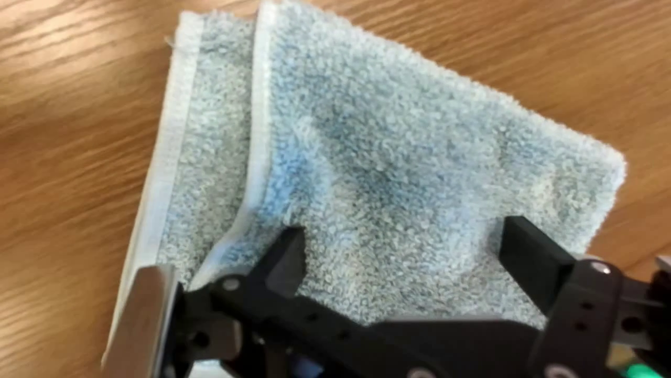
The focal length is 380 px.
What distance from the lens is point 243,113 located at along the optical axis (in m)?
0.140

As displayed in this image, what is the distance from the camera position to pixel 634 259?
20.6 cm

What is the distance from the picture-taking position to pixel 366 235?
0.152 m

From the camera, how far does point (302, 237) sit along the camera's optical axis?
0.473ft

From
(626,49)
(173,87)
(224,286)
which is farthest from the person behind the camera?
(626,49)

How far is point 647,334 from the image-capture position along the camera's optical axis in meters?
0.107

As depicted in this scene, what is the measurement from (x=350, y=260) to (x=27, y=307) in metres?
0.126

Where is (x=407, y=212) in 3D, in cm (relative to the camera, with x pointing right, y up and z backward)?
(2.8, -0.9, -15.2)

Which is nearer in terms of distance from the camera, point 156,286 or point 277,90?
point 156,286

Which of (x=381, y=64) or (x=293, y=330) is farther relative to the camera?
(x=381, y=64)

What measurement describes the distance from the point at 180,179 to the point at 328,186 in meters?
0.054

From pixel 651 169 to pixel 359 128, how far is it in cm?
15.7

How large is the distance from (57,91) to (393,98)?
117 mm

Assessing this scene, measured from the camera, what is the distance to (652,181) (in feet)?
0.638

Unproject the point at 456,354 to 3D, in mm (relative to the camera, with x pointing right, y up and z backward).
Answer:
(26, -35, -81)

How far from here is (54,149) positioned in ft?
0.448

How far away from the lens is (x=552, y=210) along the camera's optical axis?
16.0cm

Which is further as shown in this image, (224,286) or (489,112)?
(489,112)

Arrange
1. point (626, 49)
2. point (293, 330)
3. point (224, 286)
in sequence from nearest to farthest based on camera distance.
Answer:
point (293, 330) → point (224, 286) → point (626, 49)

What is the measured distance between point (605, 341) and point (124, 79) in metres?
0.157

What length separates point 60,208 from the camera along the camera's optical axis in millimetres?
142

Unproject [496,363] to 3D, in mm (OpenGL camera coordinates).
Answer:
(33, -35, -79)

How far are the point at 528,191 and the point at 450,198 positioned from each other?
0.112 feet
